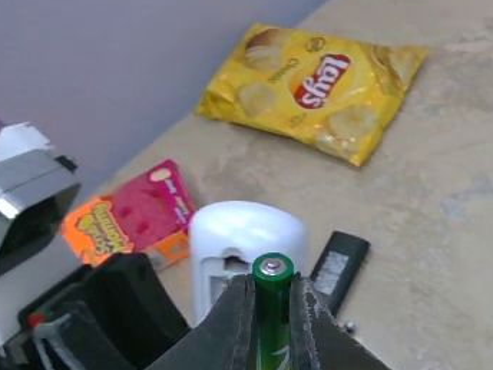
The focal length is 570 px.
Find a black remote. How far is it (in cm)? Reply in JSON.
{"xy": [333, 276], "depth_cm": 50.7}
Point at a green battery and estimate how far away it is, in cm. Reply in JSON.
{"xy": [273, 268], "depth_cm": 13.6}
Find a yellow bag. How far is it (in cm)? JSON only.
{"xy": [327, 91], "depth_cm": 62.6}
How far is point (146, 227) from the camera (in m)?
0.57
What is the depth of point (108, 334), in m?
0.25
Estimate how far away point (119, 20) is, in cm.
63.3
